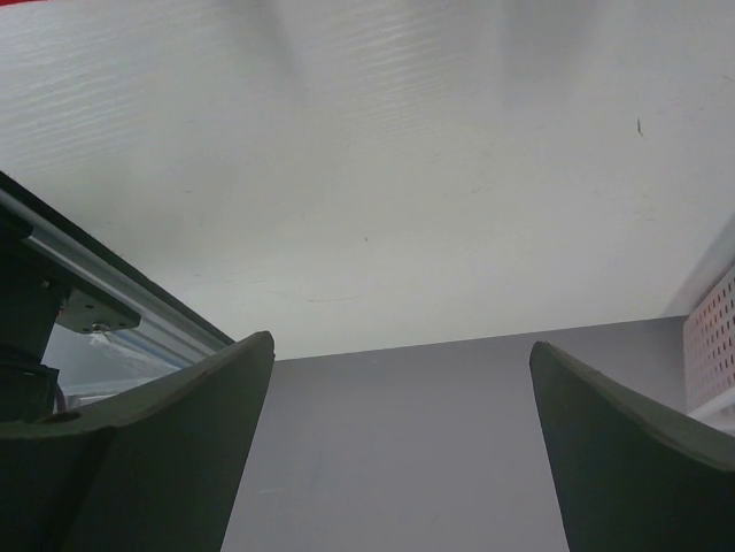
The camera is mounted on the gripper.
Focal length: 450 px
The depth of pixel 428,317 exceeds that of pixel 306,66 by 0.285 metres.
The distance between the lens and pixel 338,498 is 0.495 metres.
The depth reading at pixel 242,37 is 0.186 metres.
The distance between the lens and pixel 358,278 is 0.391 metres.
